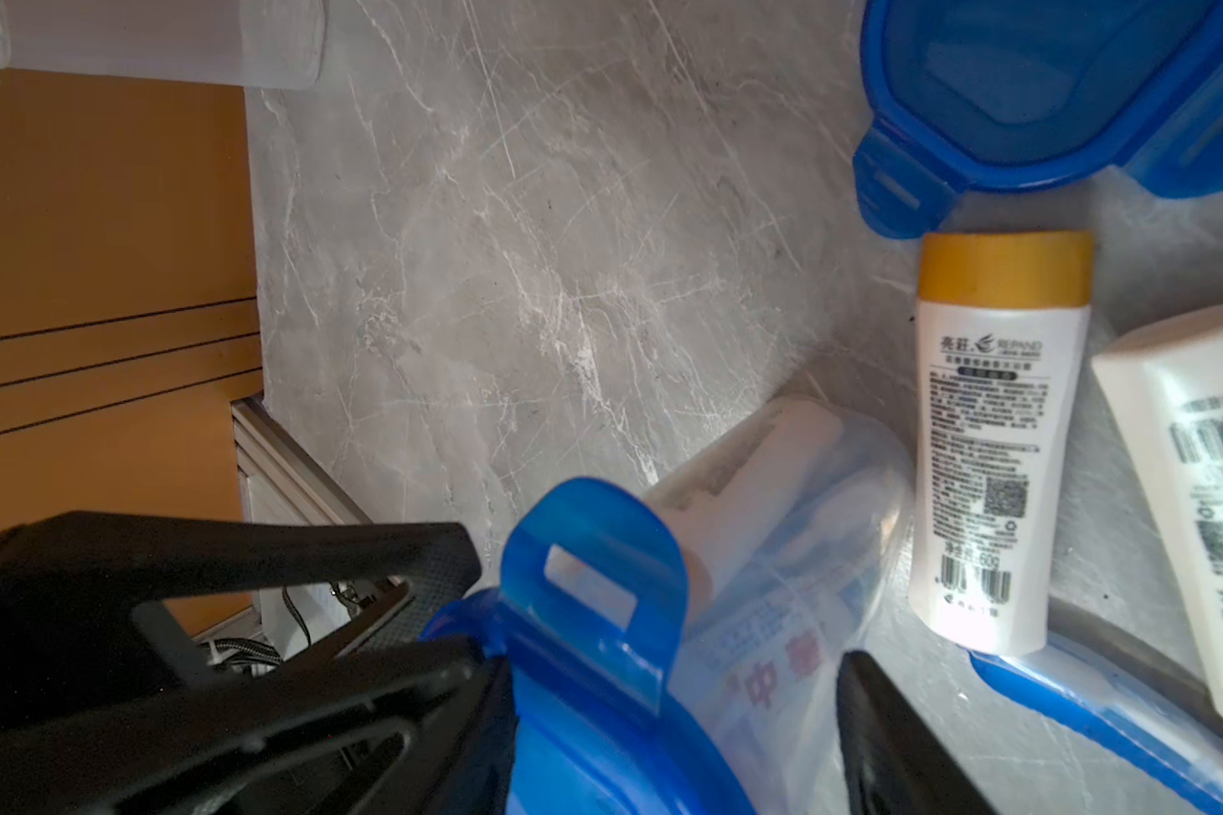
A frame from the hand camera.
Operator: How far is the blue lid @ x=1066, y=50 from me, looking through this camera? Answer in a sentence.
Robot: The range from the camera to the blue lid @ x=1066, y=50 is 14.2 centimetres.
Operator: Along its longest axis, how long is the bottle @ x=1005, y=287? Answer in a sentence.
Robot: In real life, the bottle @ x=1005, y=287 is about 11.8 centimetres long.
